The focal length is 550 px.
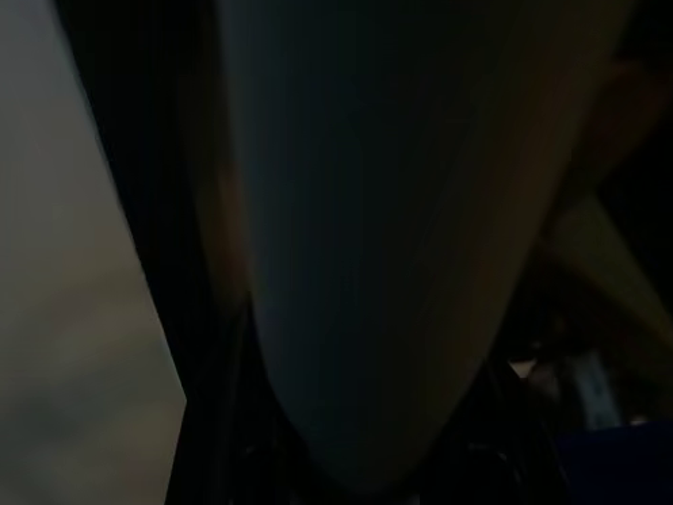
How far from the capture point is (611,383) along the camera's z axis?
60.5cm

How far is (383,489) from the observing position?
7.5 cm

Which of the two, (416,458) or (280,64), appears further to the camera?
(416,458)

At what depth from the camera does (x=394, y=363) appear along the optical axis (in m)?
0.061

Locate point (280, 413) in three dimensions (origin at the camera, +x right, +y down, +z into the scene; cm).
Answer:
(-0.7, 2.1, 7.1)

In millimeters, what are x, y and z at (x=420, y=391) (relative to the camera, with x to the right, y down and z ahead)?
(10, 16, 65)

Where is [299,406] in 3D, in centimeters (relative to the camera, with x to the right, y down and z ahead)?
(-0.5, 1.9, 6.8)

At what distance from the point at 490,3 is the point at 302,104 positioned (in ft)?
0.059

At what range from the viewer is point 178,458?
66mm

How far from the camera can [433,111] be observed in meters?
0.048

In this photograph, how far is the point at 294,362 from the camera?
0.212ft

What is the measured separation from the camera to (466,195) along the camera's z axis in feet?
0.175

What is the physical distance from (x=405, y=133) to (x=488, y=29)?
0.43 inches

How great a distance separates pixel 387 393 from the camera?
6.4cm

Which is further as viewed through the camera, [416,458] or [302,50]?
[416,458]

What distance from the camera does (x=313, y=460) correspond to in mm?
73
